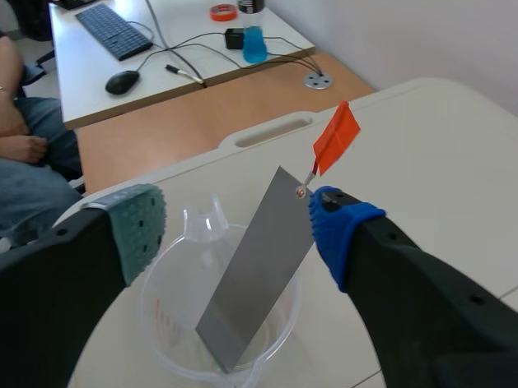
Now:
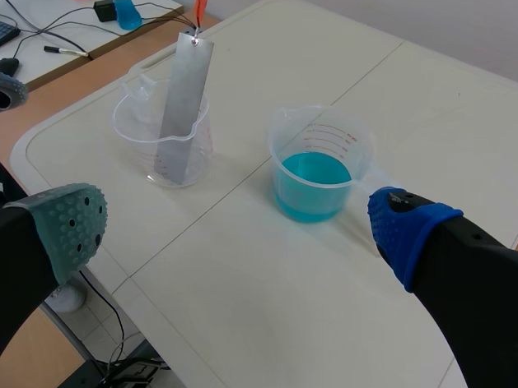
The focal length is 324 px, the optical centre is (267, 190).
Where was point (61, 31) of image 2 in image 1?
[186, 52]
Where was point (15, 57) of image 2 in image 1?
[138, 70]
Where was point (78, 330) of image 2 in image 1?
hidden
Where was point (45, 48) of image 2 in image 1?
[167, 66]
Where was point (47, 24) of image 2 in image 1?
[178, 42]
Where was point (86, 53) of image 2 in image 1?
[201, 79]
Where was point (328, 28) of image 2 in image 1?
[509, 146]
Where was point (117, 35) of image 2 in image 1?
[238, 67]
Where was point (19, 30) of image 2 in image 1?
[151, 44]
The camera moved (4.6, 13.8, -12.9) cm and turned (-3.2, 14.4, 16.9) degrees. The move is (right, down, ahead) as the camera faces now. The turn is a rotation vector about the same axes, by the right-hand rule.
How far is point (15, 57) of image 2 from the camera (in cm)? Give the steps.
Same point in image 1: (138, 70)
Lens distortion: too large to triangulate
Depth ≈ 87.5 cm
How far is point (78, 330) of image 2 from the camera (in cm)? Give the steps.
Same point in image 1: hidden, so can't triangulate
Depth ≈ 118.7 cm
